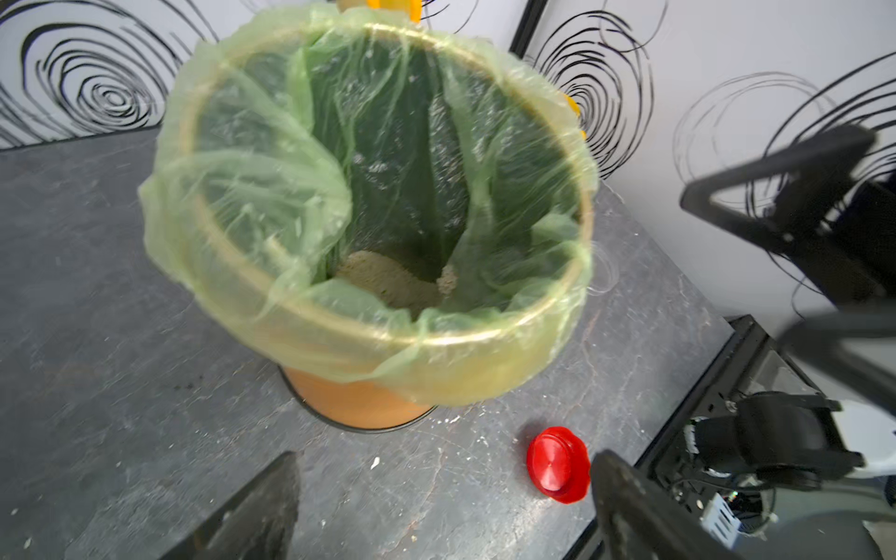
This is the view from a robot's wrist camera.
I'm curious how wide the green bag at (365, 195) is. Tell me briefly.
Around 20.9cm across.

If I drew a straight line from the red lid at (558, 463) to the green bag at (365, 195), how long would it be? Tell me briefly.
Straight line: 36.4cm.

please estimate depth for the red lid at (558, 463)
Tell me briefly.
37.6cm from the camera.

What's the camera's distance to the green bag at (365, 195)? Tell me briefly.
It's about 32.0cm away.

